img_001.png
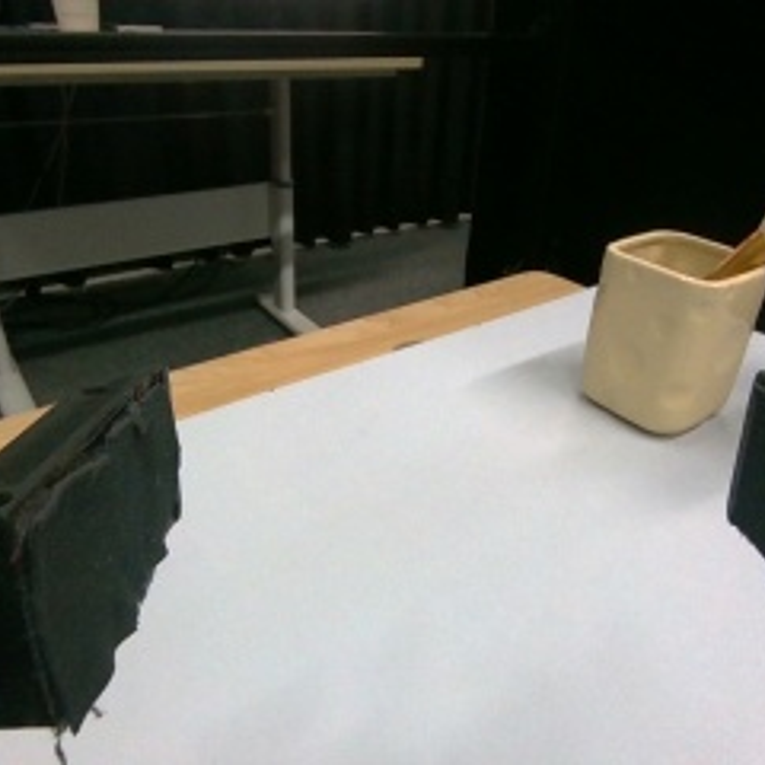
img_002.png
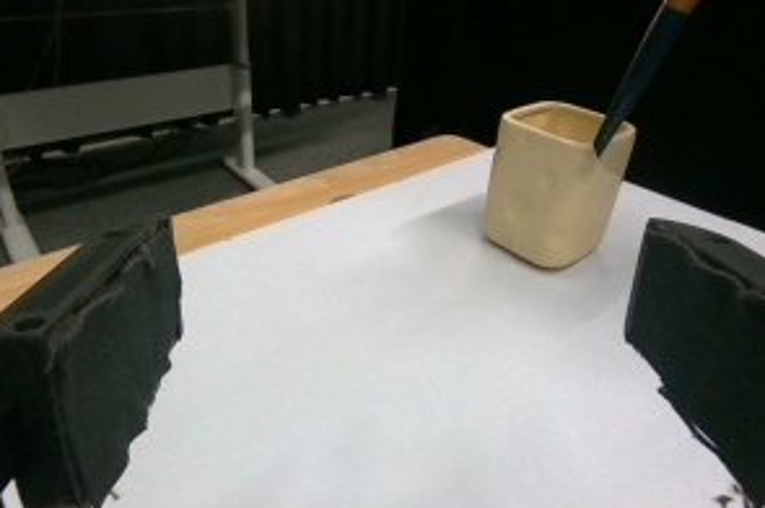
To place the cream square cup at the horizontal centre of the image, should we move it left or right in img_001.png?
left

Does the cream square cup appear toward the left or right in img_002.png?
right

